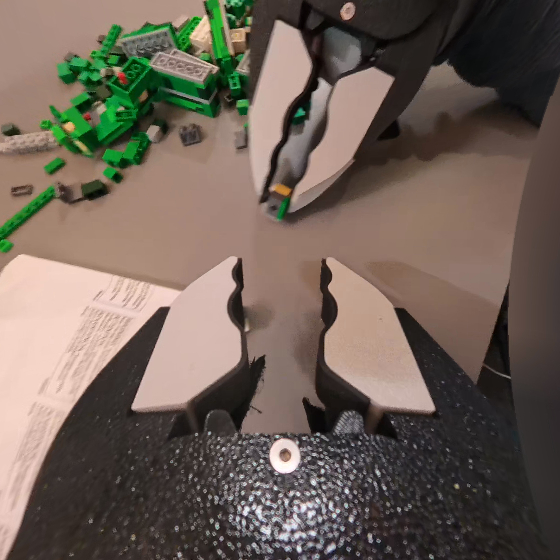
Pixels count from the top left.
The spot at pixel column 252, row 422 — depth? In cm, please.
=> That's 16.2 cm.
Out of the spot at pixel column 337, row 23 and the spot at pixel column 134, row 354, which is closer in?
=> The spot at pixel column 134, row 354 is closer.
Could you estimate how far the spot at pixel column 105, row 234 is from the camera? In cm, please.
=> Around 20.2 cm.
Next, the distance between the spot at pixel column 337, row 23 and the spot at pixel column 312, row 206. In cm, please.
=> The distance is about 10.2 cm.
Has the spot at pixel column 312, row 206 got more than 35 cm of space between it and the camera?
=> No.
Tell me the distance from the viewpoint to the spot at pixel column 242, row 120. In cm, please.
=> Around 22.4 cm.
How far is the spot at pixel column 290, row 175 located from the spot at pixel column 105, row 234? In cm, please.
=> My estimate is 15.4 cm.
